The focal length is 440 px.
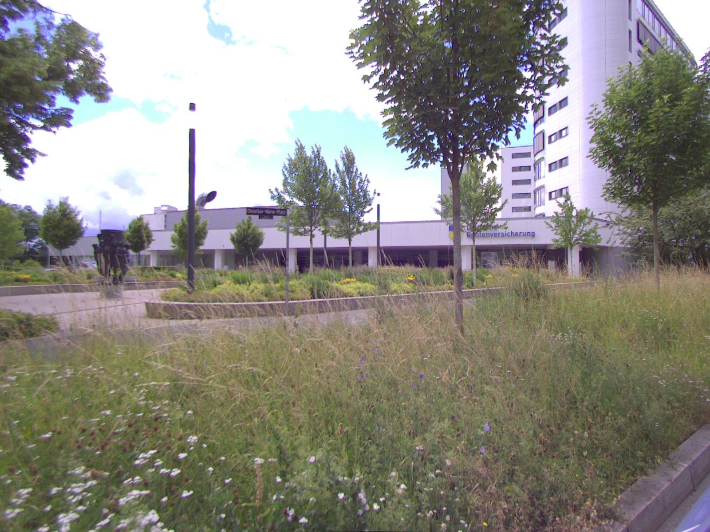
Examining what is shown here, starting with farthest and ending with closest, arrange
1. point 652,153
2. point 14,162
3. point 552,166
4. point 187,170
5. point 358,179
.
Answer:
point 552,166
point 358,179
point 187,170
point 14,162
point 652,153

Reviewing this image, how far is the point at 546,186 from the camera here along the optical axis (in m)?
51.8

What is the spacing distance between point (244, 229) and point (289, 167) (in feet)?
74.8

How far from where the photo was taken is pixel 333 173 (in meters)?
23.5

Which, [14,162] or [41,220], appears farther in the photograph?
[41,220]

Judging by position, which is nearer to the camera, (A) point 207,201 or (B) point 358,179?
(B) point 358,179

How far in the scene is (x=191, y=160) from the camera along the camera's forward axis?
1375 cm

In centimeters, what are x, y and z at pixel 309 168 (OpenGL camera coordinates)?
(-202, 419, -1977)

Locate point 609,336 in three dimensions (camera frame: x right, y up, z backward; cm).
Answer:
(364, -97, -613)

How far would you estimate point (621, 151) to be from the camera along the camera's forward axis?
11879mm

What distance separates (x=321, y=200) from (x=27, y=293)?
17.1m

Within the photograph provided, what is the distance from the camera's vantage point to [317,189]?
19.6 m

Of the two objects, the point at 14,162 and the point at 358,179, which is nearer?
the point at 14,162

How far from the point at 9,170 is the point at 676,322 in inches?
580

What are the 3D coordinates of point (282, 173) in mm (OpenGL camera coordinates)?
(-3523, 4369, -21726)

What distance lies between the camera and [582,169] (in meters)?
45.4

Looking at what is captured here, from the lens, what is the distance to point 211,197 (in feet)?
222

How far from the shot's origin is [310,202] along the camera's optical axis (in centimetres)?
2081

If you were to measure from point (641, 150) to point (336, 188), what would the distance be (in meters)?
14.7

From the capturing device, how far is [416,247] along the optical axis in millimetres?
50732

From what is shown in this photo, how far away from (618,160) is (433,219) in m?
31.9

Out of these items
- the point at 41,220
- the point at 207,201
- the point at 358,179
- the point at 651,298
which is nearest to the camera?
the point at 651,298

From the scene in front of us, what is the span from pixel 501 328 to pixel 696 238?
15.3 meters
